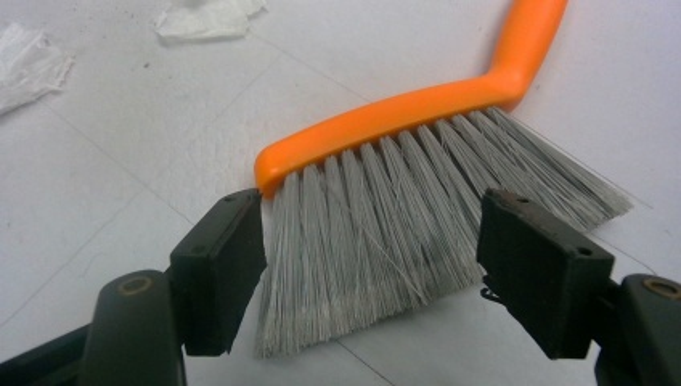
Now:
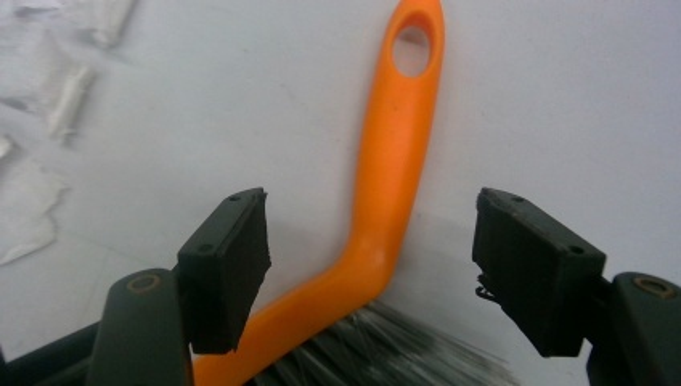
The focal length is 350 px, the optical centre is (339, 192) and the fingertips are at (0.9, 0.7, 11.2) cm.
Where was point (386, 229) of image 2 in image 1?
[523, 63]
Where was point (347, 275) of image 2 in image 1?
[492, 81]
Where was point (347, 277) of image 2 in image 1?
[492, 81]
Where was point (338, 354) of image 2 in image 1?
[480, 143]
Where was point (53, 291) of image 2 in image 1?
[228, 68]
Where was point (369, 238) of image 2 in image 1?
[510, 64]
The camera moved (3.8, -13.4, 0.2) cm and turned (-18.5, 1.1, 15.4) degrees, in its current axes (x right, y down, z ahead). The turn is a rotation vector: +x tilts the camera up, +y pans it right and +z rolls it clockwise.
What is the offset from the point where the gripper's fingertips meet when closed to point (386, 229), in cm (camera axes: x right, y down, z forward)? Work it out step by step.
In image 1: (523, 63)
Lens distortion: small
With the camera's turn undone = (523, 63) rotated by (18.5, -1.1, -15.4) degrees = (489, -144)
Disparity in y = -144 - 229 = -373 px
Pixels from centre = -144 - 192 = -336 px
Depth = (focal length * move down - pixels from centre * move ahead) / disparity = (350 * (-13.4) - (-336) * 0.2) / (-373) = (-4690 - (-67.2)) / (-373) = -4622.8 / (-373) = 12.4 cm
Right of the camera = (x - centre x) * depth / focal length = (386 - 339) * 12.4 / 350 = 1.7 cm
Down from the camera = (y - centre y) * depth / focal length = (229 - 192) * 12.4 / 350 = 1.3 cm
Offset = (right, down, depth) - fingertips = (1.7, 1.3, 12.4) - (0.9, 0.7, 11.2) = (0.8, 0.6, 1.2) cm
Between the fingers? maybe
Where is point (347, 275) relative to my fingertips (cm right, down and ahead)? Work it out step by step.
In image 1: (492, 81)
Lens distortion: small
With the camera's turn undone = (492, 81) rotated by (18.5, -1.1, -15.4) degrees = (455, -107)
Disparity in y = -107 - 275 = -382 px
Pixels from centre = -107 - 192 = -299 px
Depth = (focal length * move down - pixels from centre * move ahead) / disparity = (350 * (-13.4) - (-299) * 0.2) / (-382) = (-4690 - (-59.8)) / (-382) = -4630.2 / (-382) = 12.1 cm
Right of the camera = (x - centre x) * depth / focal length = (347 - 339) * 12.1 / 350 = 0.3 cm
Down from the camera = (y - centre y) * depth / focal length = (275 - 192) * 12.1 / 350 = 2.9 cm
Offset = (right, down, depth) - fingertips = (0.3, 2.9, 12.1) - (0.9, 0.7, 11.2) = (-0.6, 2.2, 0.9) cm
Between the fingers? no
